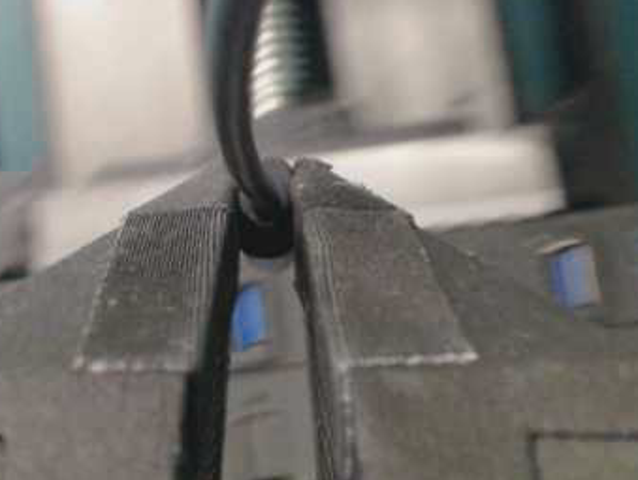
What's the spatial distance between the surface at [83, 68] and the surface at [471, 57]?

8.4 centimeters.

does the camera sit more than 50 centimeters from the surface at [281, 25]

No.

How far is the surface at [42, 187] from where the picture was taken?

27.8 centimeters.

the depth at the surface at [471, 57]?

26.6 centimeters.

Tell me which of the surface at [399, 134] and the surface at [588, 49] is more distant from the lens.

The surface at [588, 49].

How far does the camera sit from the surface at [81, 96]?

26.2 centimeters.

How far into the scene is the surface at [83, 68], counting from the camera?

26.4 centimeters.

